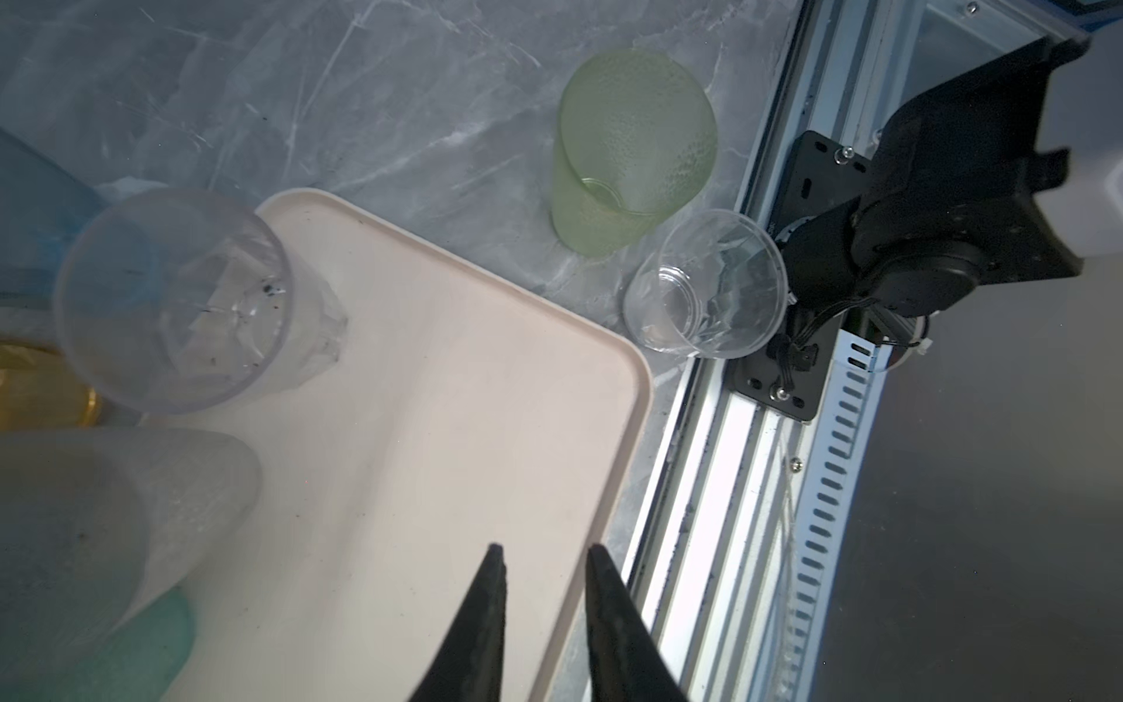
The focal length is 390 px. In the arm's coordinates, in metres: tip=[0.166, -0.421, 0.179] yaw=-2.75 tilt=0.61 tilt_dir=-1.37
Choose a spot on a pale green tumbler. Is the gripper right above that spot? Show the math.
Pale green tumbler: pixel (657, 106)
Going straight down, the gripper lands at: (511, 464)
Error right in the picture ≈ 0.072 m
Error up in the picture ≈ 0.183 m
Picture right, in the arm's axes = (cos(yaw), sin(yaw)) = (cos(-2.75), sin(-2.75)) = (-0.924, -0.382)
Picture up, in the arm's axes = (-sin(yaw), cos(yaw)) = (0.382, -0.924)
Move = error right × picture right + error up × picture up = 0.072 × (-0.924, -0.382) + 0.183 × (0.382, -0.924) = (0.003, -0.197) m
New position = tip + move = (0.166, -0.421) + (0.003, -0.197) = (0.169, -0.618) m
Length of the move = √(0.003² + (-0.197)²) = 0.197 m
Lined up (within 0.02 m)? 0.197 ≥ 0.02, so no
